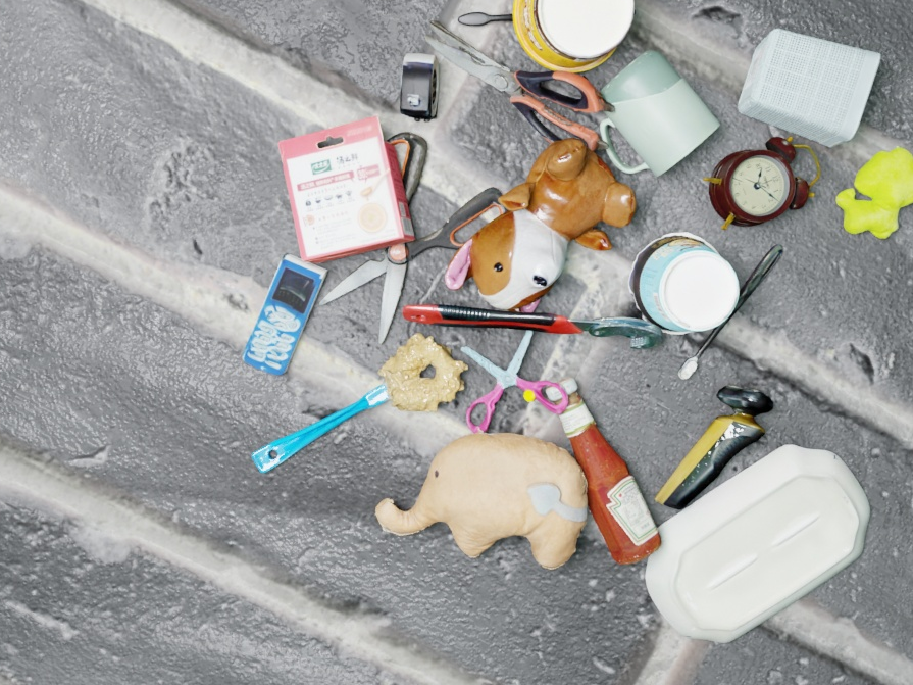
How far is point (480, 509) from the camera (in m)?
0.953
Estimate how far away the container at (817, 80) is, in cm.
96.4
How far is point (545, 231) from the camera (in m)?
0.890
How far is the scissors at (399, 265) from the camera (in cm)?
99.7
